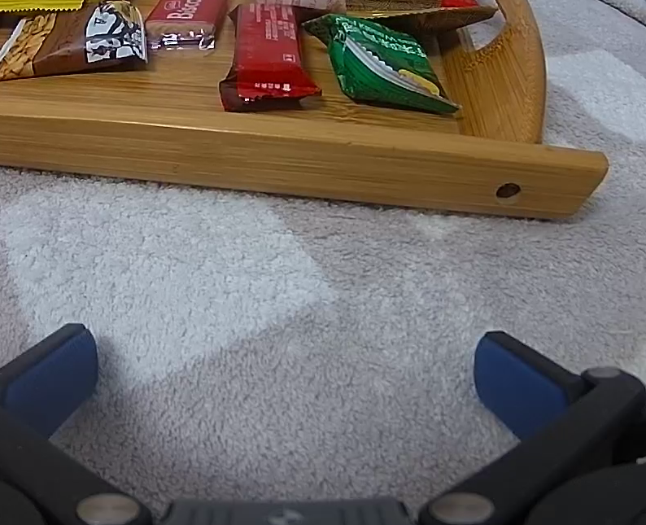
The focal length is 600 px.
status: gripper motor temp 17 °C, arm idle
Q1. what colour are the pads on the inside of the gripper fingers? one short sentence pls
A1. The gripper pads are blue.

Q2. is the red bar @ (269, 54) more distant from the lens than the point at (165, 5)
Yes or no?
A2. No.

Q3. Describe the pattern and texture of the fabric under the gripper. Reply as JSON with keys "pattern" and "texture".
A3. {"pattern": "light and darker grey geometric patches", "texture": "soft and fuzzy"}

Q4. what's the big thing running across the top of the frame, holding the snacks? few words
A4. a wooden tray

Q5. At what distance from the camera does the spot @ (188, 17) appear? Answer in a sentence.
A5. The camera is 10 inches from the spot @ (188, 17).

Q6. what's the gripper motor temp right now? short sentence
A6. The gripper motor is at 17 °C.

